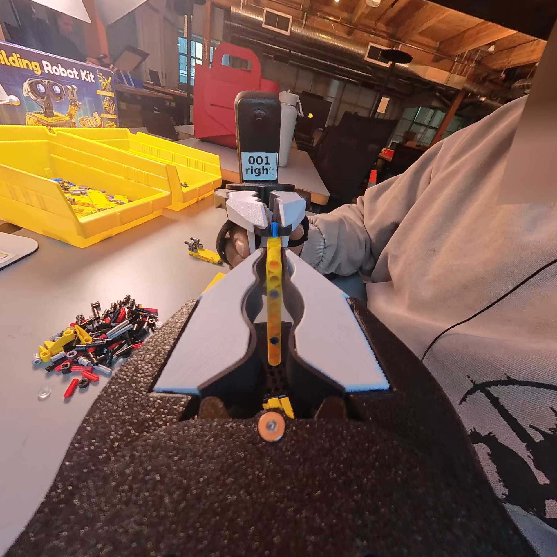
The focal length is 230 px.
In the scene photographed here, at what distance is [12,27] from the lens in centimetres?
42.4

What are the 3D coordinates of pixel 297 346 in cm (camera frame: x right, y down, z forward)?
(0.6, 2.2, 7.6)

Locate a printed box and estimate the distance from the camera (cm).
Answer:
(57, 87), 48.3 cm

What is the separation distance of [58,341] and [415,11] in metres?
6.88

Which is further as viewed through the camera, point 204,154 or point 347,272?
point 204,154

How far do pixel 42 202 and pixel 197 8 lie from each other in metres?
6.55

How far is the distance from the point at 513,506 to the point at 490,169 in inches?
11.64

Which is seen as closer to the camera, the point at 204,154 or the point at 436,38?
the point at 204,154

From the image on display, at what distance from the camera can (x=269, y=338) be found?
0.457 feet

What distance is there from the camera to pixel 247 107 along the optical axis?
221 millimetres

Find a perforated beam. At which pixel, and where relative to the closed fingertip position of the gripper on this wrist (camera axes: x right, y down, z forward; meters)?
(274, 304), offset (-0.002, 0.029, -0.022)

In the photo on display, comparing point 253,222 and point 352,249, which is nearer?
point 253,222

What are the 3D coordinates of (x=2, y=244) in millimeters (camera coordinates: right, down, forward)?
(-378, -46, 320)

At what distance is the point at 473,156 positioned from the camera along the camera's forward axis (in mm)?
270

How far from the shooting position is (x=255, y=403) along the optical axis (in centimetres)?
21.6

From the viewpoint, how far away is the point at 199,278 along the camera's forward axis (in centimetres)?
36.5

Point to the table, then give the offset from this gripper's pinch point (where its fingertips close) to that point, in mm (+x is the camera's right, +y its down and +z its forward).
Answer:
(135, 271), offset (-211, 4, 194)

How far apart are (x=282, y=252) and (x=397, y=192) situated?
0.33 meters

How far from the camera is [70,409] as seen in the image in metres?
0.19

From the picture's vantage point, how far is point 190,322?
85mm
